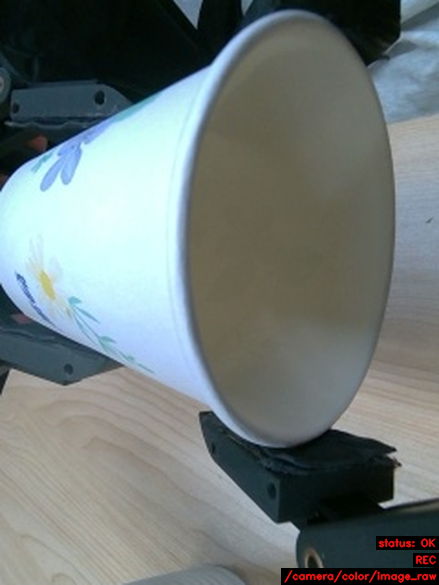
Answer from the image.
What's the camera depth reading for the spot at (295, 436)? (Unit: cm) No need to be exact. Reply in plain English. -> It's roughly 7 centimeters from the lens.
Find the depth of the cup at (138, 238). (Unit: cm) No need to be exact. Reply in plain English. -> Around 5 centimeters.
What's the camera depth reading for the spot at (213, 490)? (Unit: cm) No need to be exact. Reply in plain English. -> Its depth is about 23 centimeters.
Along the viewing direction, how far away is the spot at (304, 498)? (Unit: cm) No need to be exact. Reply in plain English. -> Roughly 6 centimeters from the viewpoint.
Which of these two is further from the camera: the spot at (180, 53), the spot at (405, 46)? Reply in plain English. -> Looks like the spot at (180, 53).
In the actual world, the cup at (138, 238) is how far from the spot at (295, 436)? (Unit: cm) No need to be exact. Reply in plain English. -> It's about 5 centimeters.
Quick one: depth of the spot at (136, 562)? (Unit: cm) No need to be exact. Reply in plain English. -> Close to 24 centimeters.
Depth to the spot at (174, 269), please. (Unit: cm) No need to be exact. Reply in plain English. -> The camera is 5 centimeters from the spot at (174, 269).
